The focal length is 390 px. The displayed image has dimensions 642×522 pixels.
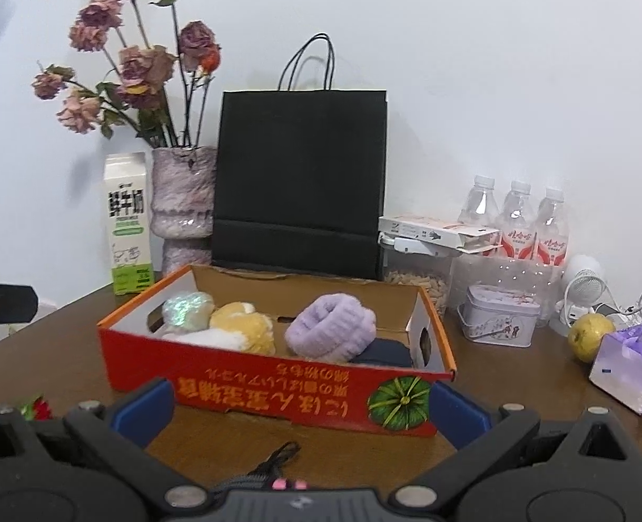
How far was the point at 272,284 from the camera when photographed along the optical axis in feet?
1.762

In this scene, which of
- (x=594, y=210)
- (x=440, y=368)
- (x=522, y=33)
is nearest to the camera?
(x=440, y=368)

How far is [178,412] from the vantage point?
328 millimetres

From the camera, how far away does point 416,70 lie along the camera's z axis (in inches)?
22.73

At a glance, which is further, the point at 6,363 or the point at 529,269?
the point at 529,269

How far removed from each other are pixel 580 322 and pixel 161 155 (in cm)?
67.4

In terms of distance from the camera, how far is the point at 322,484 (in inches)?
10.22

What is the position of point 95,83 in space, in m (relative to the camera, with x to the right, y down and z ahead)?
(-0.494, -0.408, 0.703)

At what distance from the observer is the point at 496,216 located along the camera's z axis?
589 millimetres

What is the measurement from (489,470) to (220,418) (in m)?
0.310

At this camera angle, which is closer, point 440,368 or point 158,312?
point 440,368

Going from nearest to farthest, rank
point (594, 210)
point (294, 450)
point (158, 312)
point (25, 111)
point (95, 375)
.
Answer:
point (294, 450) → point (95, 375) → point (158, 312) → point (594, 210) → point (25, 111)

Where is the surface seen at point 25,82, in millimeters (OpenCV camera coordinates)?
(-780, -500, 744)

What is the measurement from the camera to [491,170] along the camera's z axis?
58.8 centimetres

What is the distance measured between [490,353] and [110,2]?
714mm

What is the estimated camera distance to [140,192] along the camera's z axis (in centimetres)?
57.9

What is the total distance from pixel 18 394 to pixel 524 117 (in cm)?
79.6

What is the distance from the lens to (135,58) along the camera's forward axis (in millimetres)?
442

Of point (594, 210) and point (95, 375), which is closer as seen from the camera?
point (95, 375)

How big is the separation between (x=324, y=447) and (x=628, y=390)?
0.373 meters

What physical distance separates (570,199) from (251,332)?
55.6 centimetres

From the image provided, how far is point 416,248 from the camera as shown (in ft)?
1.731

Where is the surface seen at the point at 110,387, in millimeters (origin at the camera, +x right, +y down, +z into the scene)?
(-219, 129, 350)
